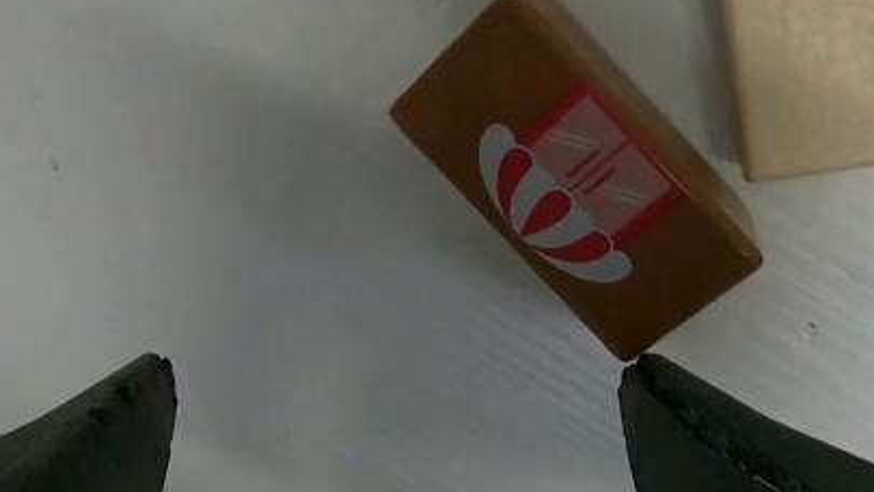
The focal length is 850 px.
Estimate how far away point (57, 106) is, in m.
0.19
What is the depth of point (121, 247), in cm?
20.0
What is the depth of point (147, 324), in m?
0.20
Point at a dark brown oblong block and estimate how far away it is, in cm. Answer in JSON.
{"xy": [523, 113], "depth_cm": 13.3}
